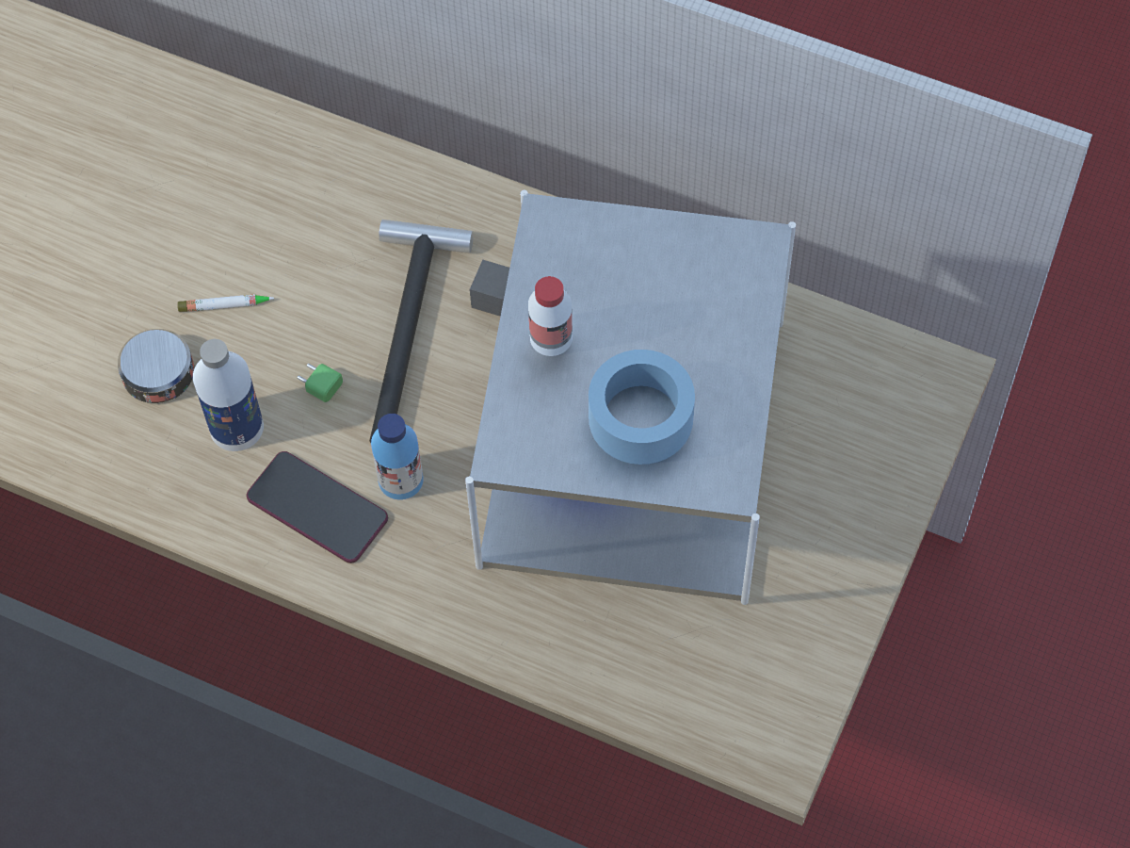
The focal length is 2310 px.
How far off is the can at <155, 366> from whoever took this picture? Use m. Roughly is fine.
That's 2.7 m.
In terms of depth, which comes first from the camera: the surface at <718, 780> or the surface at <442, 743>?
That would be the surface at <718, 780>.
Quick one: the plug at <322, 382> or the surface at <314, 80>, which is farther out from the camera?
It would be the surface at <314, 80>.
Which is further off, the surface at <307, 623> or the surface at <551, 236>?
The surface at <307, 623>, by depth.
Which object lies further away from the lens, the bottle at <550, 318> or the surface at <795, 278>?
I think the surface at <795, 278>.
